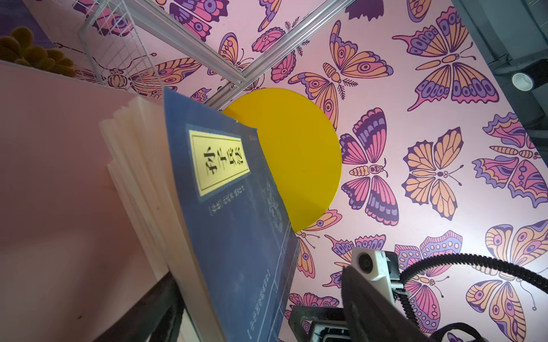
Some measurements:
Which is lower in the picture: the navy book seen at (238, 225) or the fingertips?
the fingertips
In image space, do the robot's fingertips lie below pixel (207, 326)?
no
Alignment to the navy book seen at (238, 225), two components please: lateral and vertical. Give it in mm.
left by 17 mm / up by 1 mm
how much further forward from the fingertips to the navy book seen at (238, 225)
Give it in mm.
approx. 33 mm
